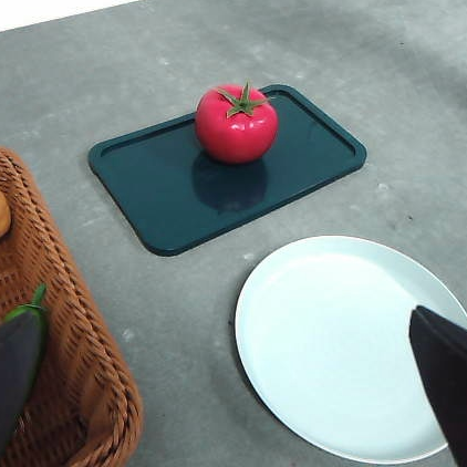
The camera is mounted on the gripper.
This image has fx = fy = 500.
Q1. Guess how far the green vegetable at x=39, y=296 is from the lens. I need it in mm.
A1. 360

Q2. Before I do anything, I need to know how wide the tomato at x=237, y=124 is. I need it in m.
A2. 0.083

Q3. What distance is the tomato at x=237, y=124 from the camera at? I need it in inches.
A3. 18.9

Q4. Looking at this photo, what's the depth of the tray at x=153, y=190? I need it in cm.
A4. 48.9

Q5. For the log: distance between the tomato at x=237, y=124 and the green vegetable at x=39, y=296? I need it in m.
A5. 0.235

